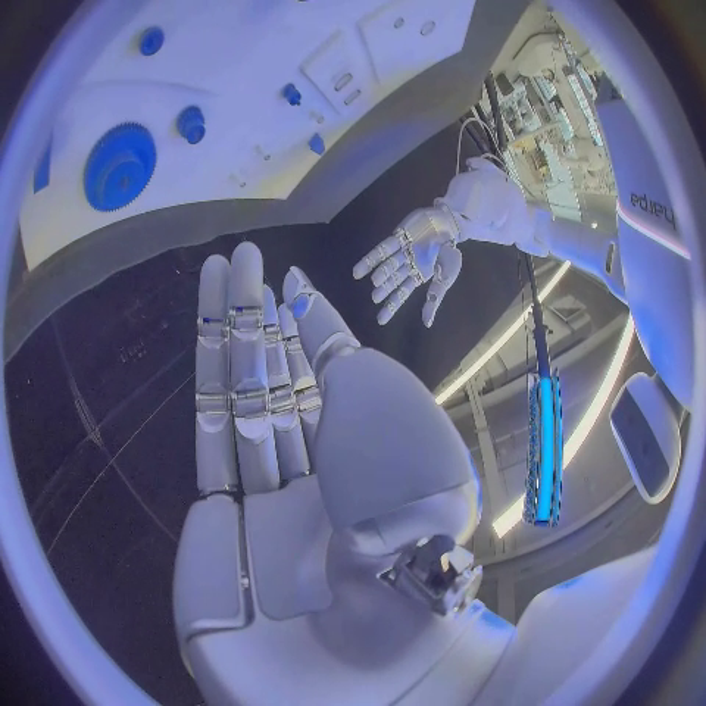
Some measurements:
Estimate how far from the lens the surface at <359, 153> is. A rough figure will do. 26 centimetres, roughly.
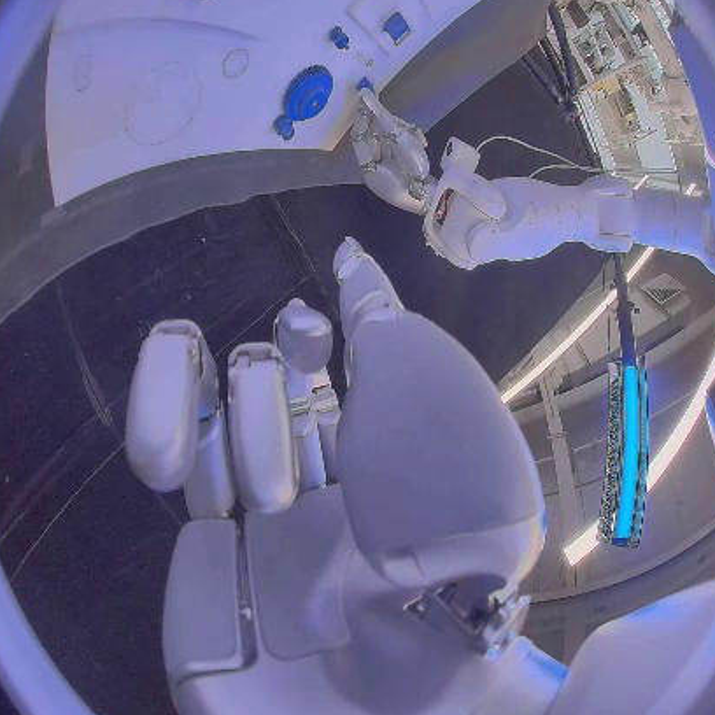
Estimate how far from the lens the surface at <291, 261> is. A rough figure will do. 104 centimetres, roughly.
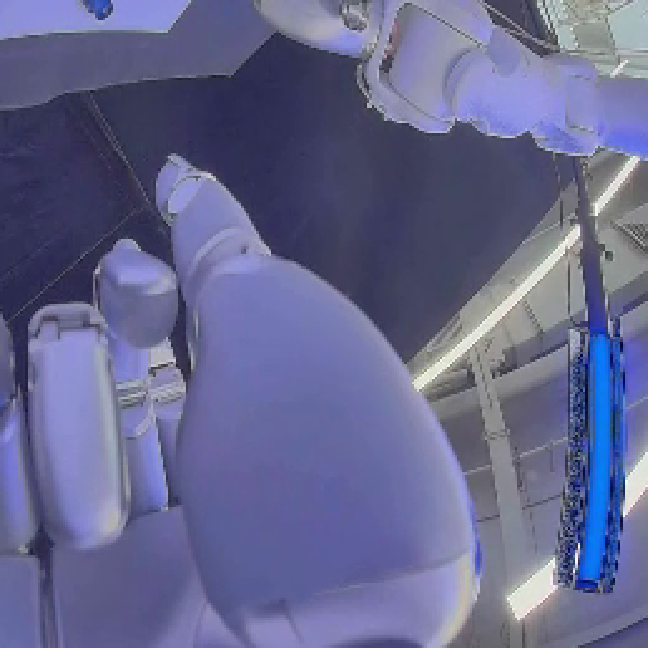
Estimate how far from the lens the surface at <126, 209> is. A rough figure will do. 93 centimetres, roughly.
